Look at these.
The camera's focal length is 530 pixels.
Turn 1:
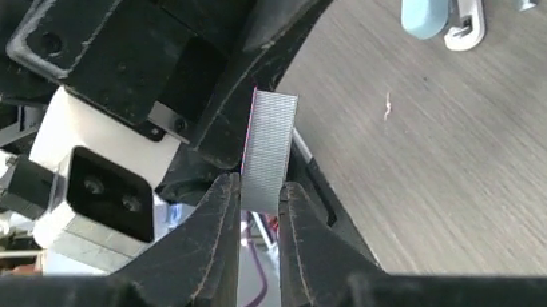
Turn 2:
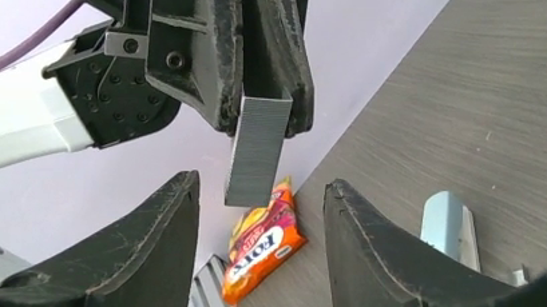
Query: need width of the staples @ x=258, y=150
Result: I'd put it at 1.2 centimetres.
